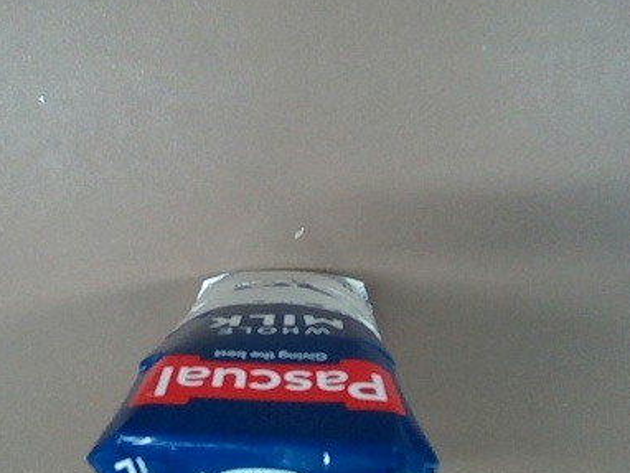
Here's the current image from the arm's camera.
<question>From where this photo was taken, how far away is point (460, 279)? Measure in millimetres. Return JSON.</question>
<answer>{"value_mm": 304}</answer>
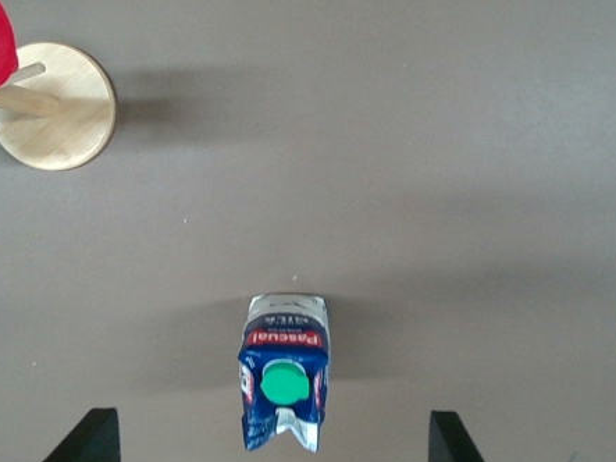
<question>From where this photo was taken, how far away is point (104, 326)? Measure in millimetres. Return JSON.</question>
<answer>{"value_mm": 578}</answer>
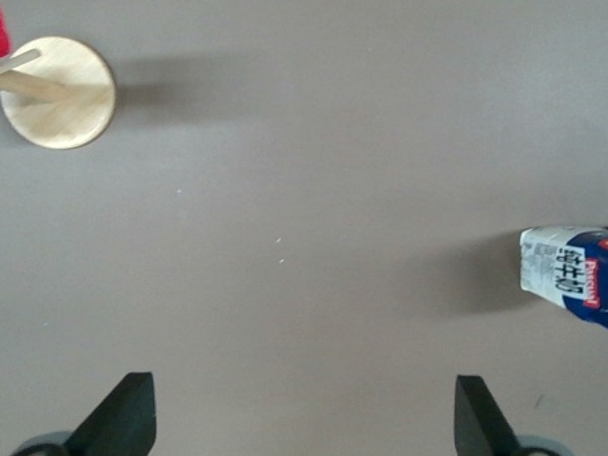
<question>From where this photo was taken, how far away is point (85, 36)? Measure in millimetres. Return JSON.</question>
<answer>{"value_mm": 596}</answer>
